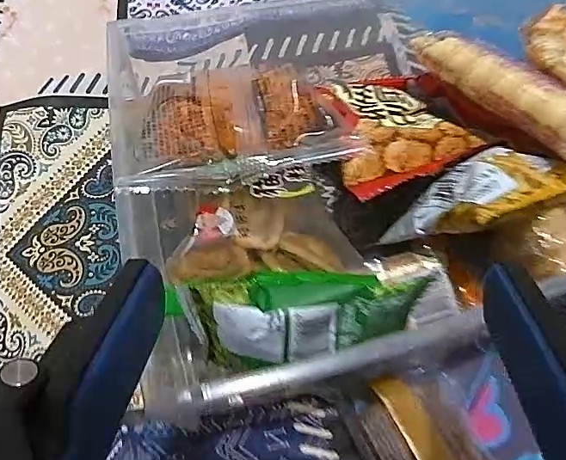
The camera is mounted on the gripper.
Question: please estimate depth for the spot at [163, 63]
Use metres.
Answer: approx. 0.300 metres

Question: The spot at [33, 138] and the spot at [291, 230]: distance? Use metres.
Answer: approx. 0.177 metres

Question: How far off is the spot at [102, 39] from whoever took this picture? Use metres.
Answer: approx. 0.305 metres

